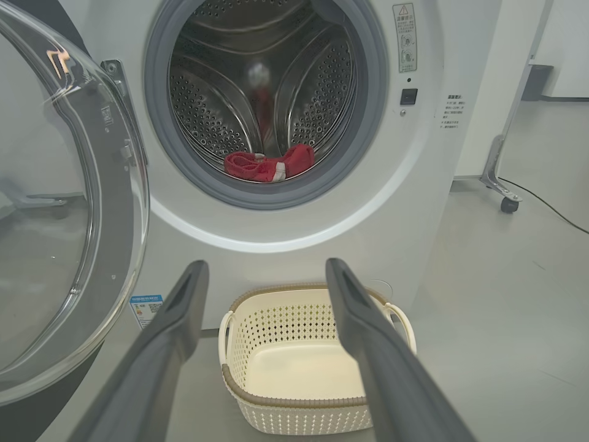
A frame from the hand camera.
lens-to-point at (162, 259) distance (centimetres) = 47.8
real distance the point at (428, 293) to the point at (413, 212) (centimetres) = 31.5
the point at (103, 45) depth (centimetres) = 32.3
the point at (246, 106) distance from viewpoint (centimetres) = 71.3
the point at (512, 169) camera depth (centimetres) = 139.1
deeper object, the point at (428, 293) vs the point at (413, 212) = point at (428, 293)
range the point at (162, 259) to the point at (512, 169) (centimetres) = 149.6
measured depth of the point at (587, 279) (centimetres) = 79.9
